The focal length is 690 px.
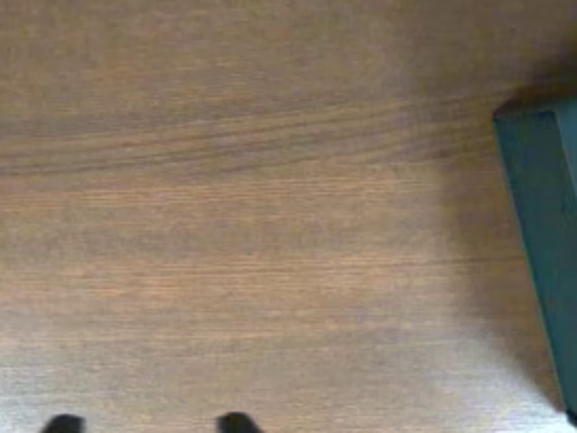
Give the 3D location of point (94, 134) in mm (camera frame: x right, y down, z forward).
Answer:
(-118, -50, 406)

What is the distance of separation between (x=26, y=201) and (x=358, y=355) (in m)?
0.22

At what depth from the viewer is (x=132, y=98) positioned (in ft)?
1.33

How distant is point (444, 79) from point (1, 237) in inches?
11.13

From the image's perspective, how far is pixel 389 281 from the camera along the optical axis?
426mm

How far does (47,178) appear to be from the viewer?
0.41 metres

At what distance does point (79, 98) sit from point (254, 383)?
8.08 inches

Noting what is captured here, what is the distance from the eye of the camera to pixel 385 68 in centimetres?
41.4

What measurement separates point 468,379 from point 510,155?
13.4 centimetres

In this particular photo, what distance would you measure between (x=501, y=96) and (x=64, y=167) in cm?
26.0

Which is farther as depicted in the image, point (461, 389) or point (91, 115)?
point (461, 389)

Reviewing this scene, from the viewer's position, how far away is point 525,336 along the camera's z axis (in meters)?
0.43

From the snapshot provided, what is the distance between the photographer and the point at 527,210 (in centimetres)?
40.8

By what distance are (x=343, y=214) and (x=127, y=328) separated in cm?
14.9

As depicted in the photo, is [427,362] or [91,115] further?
[427,362]

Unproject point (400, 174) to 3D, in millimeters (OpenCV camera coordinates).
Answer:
(63, -25, 420)

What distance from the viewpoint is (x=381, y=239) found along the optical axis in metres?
0.42

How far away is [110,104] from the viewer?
0.41 metres

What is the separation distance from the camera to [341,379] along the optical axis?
430 mm

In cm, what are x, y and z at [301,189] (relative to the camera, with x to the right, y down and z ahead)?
(0.6, -1.6, 41.7)
